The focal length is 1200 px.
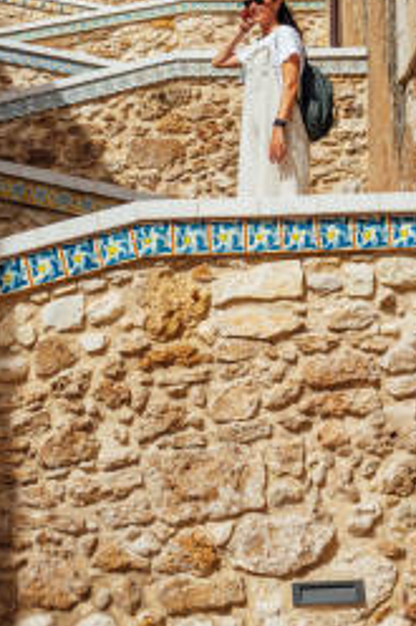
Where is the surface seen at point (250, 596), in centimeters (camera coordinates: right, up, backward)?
(17, -115, -509)

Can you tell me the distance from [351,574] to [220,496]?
612 mm

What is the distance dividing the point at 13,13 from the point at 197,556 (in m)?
12.3

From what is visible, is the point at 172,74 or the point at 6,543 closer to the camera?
the point at 6,543

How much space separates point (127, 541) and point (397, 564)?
111 cm

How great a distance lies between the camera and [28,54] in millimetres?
11864

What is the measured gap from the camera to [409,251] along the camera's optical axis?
5142 mm

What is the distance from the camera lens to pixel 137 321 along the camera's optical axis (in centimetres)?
513

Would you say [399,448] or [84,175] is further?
[84,175]

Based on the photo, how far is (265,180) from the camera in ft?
19.6

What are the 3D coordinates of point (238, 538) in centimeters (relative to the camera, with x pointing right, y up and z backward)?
(12, -92, -511)

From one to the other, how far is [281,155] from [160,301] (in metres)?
1.19

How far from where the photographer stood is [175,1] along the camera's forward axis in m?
13.5

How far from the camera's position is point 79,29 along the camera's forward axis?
1352 cm

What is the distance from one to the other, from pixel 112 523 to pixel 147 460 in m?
0.30

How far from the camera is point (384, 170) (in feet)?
29.5

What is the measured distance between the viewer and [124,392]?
513 cm

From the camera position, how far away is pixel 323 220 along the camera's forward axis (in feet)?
16.9

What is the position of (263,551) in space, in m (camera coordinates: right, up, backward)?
(0.22, -0.97, -5.10)

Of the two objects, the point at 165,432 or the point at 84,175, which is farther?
the point at 84,175

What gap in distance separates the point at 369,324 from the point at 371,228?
40cm
